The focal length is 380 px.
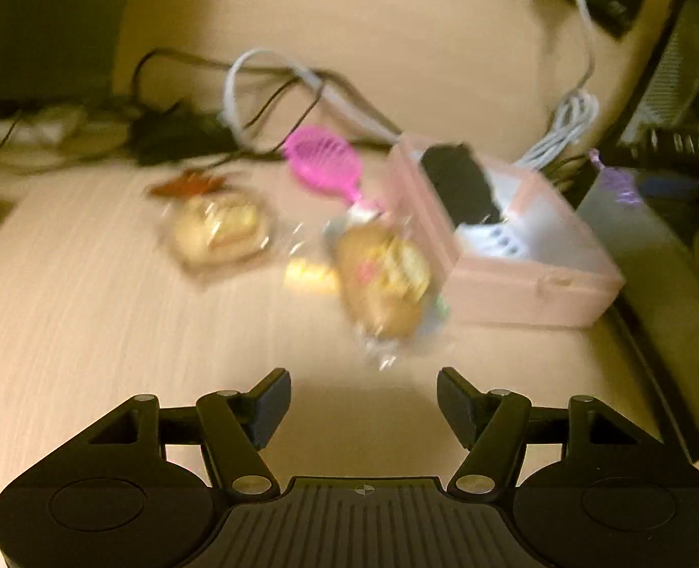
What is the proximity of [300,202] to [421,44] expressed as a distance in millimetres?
225

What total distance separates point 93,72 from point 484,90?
412 millimetres

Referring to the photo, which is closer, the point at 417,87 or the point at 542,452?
the point at 542,452

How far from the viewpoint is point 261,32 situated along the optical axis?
32.9 centimetres

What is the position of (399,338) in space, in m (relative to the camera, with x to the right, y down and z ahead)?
(0.034, 0.038, 0.264)

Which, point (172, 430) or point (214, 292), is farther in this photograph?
point (214, 292)

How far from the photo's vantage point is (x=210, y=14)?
11.98 inches

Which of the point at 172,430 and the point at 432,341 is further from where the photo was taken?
the point at 432,341

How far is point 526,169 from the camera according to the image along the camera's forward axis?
1.369 ft

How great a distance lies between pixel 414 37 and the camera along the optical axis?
352 millimetres

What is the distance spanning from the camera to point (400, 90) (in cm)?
39.5

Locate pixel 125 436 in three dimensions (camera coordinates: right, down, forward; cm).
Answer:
(-5.4, 3.6, 7.5)

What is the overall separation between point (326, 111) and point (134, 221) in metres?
0.25

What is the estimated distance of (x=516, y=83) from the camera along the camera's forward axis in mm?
394

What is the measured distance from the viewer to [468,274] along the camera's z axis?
0.839ft

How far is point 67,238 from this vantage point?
0.24 m

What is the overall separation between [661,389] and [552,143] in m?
0.32
